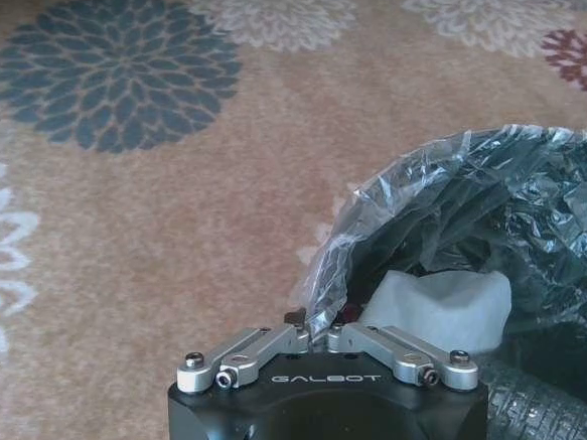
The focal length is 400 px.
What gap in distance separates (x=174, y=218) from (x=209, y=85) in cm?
25.5

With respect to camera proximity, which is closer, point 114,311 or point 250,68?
point 114,311

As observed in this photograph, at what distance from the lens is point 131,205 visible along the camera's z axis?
522 millimetres

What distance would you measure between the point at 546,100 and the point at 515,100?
0.228 ft

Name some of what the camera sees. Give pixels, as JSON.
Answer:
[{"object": "trash", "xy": [439, 306]}]

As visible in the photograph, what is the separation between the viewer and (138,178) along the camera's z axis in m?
0.543

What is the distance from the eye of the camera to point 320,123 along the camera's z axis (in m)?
0.643

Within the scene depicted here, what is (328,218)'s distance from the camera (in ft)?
1.825

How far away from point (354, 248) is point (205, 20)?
0.694 metres

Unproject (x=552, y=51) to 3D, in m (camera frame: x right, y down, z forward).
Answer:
(0.549, -0.357, 0.843)

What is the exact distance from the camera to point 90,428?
39.2 cm

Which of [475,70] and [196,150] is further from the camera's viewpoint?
[475,70]

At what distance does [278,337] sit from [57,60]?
666 mm

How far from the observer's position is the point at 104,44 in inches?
25.97

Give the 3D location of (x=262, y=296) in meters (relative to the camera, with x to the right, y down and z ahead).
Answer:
(-0.038, 0.094, 0.486)

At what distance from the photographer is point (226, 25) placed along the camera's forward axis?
2.391 feet

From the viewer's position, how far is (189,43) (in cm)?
69.2

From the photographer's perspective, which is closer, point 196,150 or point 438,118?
point 196,150
